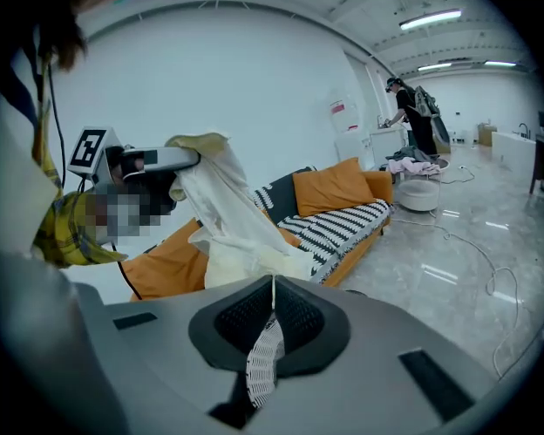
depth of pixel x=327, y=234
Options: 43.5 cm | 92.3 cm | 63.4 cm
63.4 cm
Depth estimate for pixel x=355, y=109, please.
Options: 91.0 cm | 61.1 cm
91.0 cm
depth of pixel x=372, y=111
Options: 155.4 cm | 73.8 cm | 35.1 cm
155.4 cm
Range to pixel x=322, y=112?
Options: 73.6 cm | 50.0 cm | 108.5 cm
108.5 cm
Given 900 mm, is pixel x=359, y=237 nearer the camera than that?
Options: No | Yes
Yes
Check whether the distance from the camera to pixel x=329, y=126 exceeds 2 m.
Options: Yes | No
No
